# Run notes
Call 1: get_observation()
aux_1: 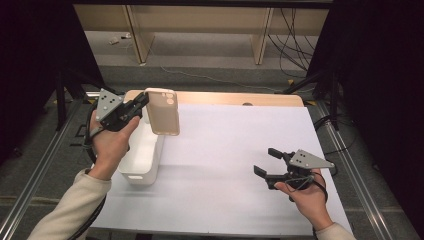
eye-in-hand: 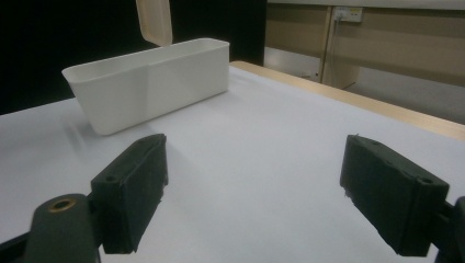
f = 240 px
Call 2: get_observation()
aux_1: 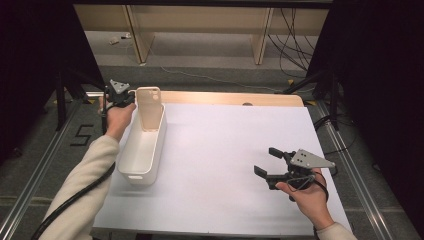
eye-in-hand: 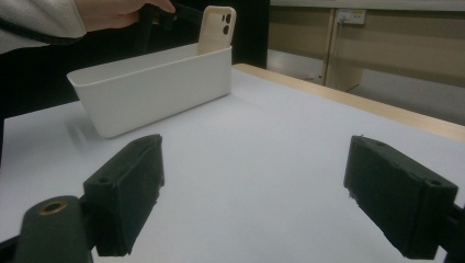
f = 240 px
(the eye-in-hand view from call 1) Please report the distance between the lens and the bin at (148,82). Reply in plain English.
It's 38.2 cm away.
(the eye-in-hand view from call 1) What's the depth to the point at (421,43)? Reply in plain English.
128.1 cm from the camera.
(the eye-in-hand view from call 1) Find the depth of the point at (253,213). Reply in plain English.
About 24.2 cm from the camera.
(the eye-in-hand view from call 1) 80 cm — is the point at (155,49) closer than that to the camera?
Yes.
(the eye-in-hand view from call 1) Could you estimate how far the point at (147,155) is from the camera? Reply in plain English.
Close to 7.9 cm.
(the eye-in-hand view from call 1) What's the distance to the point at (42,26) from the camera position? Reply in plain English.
Maybe 66.7 cm.
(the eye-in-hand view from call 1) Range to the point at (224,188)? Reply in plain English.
Its depth is about 27.3 cm.
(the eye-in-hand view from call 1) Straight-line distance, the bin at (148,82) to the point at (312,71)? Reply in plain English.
The distance is about 234.3 cm.
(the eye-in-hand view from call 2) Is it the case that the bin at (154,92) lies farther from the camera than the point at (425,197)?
Yes.
